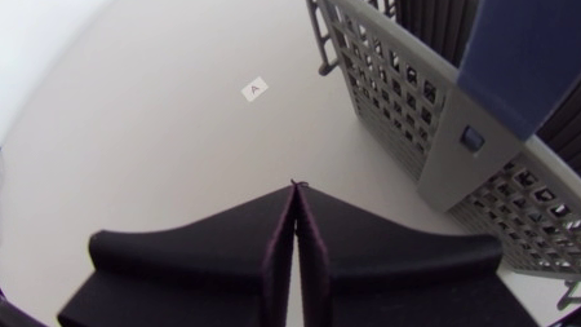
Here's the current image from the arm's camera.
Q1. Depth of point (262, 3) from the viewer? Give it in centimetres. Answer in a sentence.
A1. The distance between the camera and point (262, 3) comes out to 40.0 cm.

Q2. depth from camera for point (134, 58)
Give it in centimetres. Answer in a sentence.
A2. The camera depth at point (134, 58) is 44.0 cm.

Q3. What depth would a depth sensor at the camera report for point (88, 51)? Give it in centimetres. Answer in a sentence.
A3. Point (88, 51) appears at a camera distance of 49.2 cm.

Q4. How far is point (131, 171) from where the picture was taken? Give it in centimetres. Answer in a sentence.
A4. The depth of point (131, 171) is 37.7 cm.

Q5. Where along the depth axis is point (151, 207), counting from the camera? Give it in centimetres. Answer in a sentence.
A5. The photo places point (151, 207) at a depth of 35.3 cm.

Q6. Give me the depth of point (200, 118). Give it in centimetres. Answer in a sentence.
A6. From the viewpoint of this photo, point (200, 118) is 37.0 cm away.

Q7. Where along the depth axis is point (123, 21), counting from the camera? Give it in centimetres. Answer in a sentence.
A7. The camera sees point (123, 21) at a depth of 48.5 cm.

